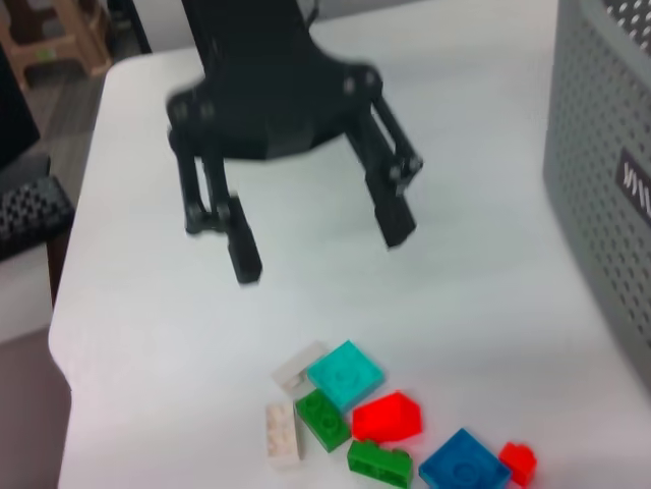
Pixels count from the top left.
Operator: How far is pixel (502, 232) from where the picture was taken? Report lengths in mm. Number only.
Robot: 407
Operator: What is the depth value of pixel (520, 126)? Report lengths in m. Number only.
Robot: 0.481
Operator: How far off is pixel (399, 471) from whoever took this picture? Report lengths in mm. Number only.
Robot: 293
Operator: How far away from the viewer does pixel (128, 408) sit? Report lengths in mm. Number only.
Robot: 352
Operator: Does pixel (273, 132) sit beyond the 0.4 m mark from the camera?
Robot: No.
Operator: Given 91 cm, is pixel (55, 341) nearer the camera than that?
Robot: Yes.
